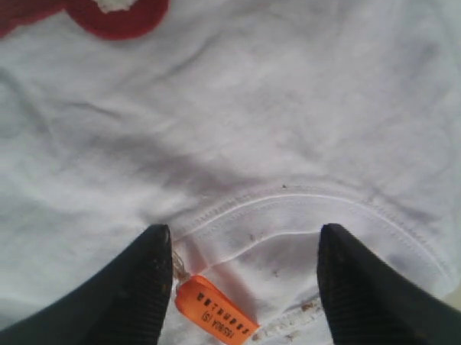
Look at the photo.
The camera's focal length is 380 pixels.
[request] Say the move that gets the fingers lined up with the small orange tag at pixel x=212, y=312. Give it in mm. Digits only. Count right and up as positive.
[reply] -13, -35
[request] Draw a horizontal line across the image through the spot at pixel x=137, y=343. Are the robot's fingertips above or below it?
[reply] above
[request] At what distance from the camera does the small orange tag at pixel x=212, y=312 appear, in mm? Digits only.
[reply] 143
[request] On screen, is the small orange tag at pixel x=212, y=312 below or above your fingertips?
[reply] below
